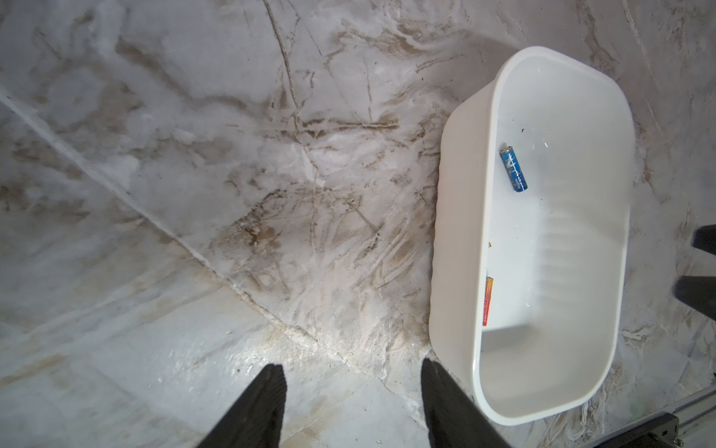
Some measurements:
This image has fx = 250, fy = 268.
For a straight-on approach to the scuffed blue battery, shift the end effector 14.7 cm to the right and 4.1 cm up.
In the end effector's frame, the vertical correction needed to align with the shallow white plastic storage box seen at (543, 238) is 3.5 cm down.
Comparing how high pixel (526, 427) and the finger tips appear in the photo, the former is lower.
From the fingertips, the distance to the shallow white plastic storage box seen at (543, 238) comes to 26.4 cm.
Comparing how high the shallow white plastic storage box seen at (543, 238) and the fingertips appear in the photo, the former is higher.
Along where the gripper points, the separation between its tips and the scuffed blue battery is 18.2 cm.
